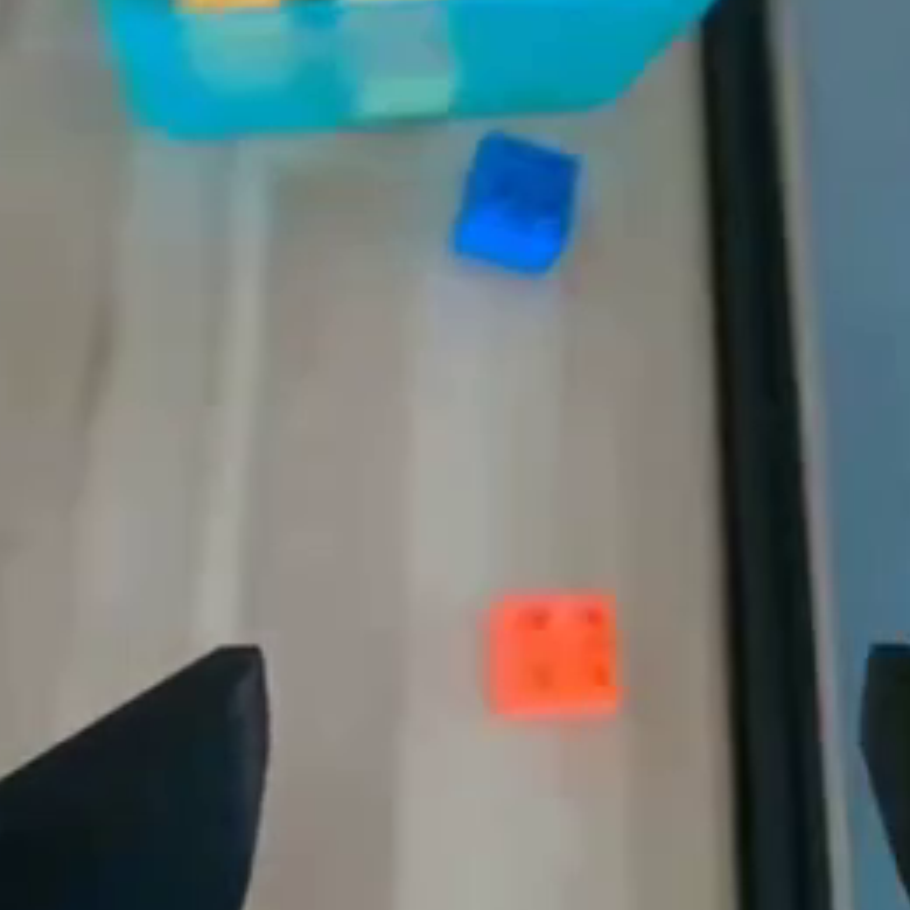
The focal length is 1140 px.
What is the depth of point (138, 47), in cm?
30.4
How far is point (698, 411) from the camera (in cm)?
36.8
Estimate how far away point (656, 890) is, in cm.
32.2
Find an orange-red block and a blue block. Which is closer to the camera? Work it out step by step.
Orange-red block: at (551, 659), depth ≈ 31.6 cm
Blue block: at (519, 201), depth ≈ 35.0 cm
Depths: 31.6 < 35.0
Closer: orange-red block
